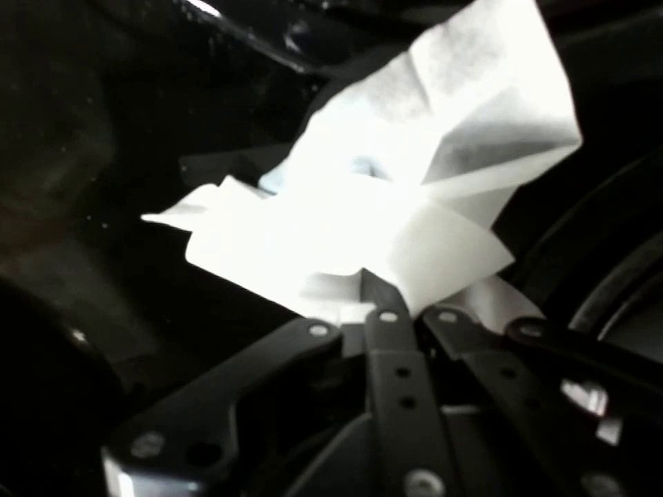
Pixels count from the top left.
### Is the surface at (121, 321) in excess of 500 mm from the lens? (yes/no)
no

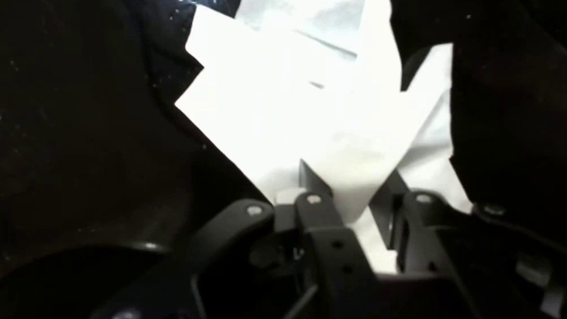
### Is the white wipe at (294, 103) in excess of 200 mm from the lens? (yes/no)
no

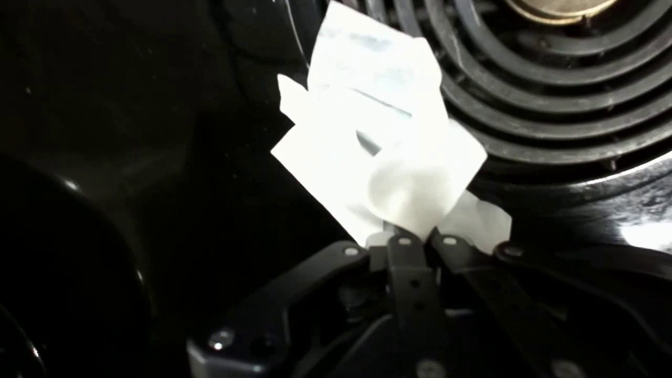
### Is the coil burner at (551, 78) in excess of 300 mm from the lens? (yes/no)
no

